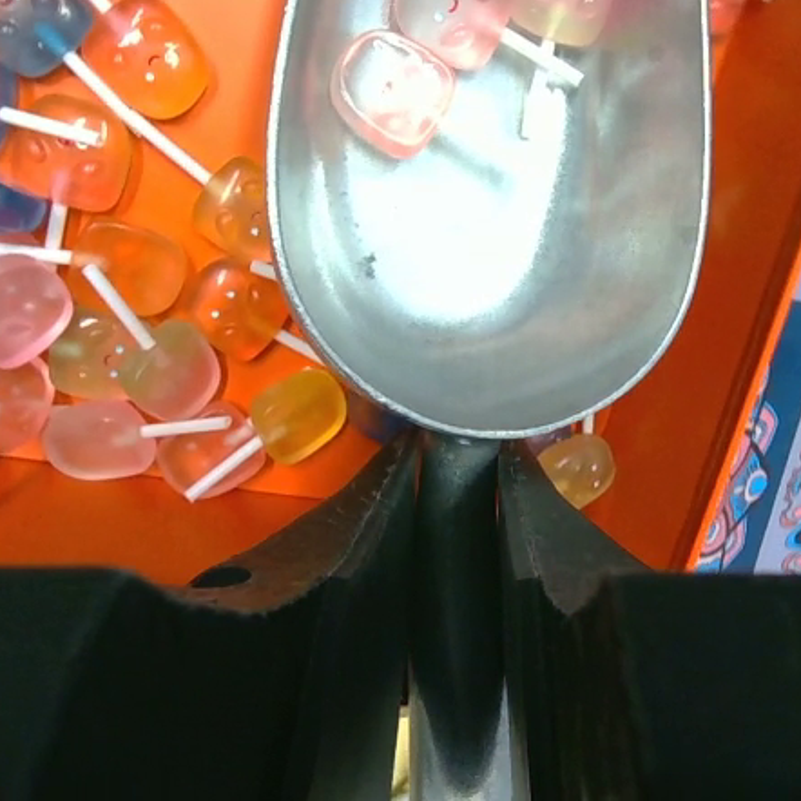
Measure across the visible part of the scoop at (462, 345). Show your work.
Actual size ~ 6.1 cm
Edges: (314, 345), (667, 345)
Apparent size = 667 - 314 = 353 px
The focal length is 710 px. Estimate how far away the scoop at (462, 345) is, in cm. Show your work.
Depth = focal length * actual size / apparent size = 710 * 6.1 / 353 = 12.3 cm
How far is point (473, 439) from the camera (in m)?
0.120
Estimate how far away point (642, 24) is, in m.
0.122
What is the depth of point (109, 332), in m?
0.147
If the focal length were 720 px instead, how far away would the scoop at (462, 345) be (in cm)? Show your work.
Depth = focal length * actual size / apparent size = 720 * 6.1 / 353 = 12.4 cm
